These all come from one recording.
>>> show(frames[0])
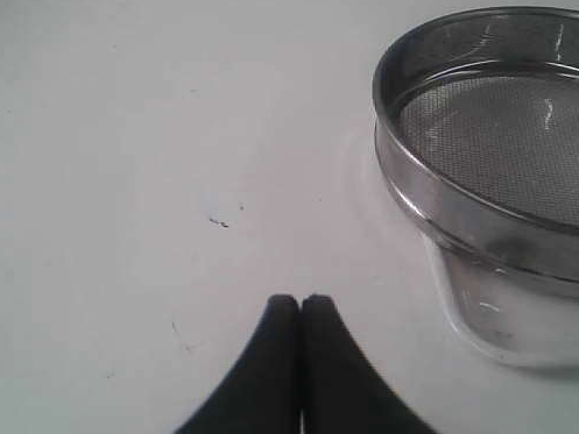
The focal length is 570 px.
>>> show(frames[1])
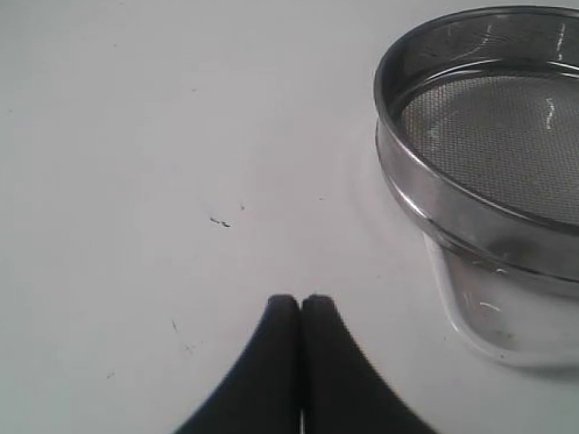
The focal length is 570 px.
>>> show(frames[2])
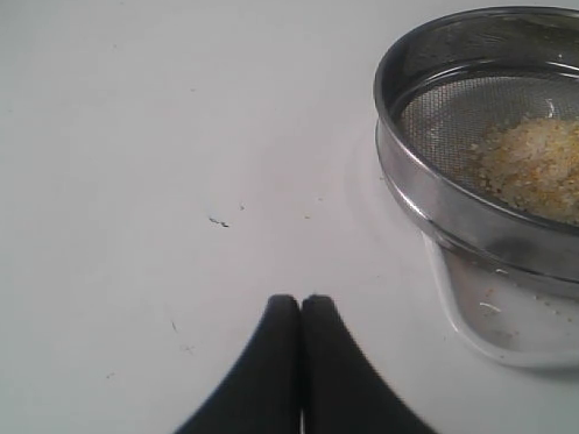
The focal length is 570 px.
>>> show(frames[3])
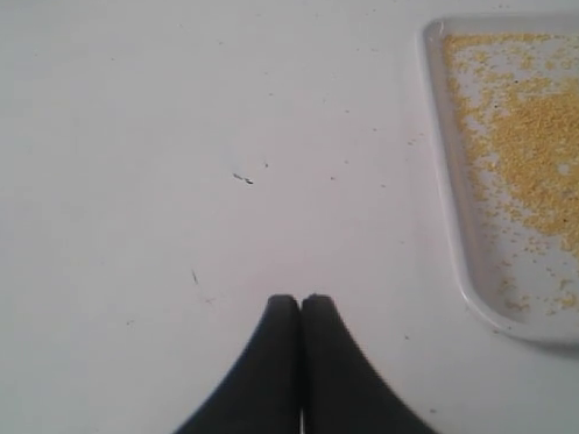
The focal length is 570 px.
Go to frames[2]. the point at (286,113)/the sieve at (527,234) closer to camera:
the sieve at (527,234)
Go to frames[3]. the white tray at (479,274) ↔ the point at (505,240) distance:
2.6 cm
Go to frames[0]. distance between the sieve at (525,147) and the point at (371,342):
16.8 cm
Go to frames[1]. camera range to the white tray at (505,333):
26.5 cm
